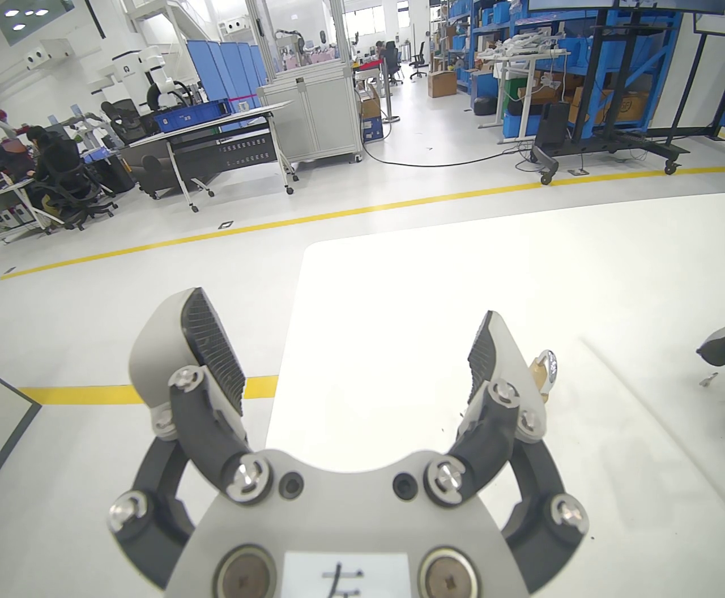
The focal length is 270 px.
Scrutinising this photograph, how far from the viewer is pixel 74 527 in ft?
2.79

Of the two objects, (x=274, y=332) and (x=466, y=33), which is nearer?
(x=274, y=332)

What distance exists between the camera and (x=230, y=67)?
20.923ft

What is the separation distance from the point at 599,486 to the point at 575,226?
0.40 m

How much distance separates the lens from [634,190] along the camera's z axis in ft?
5.64

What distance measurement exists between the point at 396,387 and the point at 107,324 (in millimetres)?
2143

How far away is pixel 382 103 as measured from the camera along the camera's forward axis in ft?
18.04

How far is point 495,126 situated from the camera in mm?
3328

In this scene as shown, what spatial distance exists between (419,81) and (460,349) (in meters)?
8.91

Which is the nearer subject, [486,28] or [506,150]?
[506,150]

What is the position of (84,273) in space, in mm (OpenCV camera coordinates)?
(-2343, -215, 2229)

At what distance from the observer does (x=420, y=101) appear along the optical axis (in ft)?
17.84

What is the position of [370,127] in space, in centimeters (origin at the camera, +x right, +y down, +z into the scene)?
(26.0, -248.4, 385.7)

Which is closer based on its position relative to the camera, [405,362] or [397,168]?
[405,362]

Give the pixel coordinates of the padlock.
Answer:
(546,368)

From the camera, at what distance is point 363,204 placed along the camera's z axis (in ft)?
7.52

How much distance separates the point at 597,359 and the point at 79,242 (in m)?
4.29

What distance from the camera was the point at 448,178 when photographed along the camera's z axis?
2409 mm
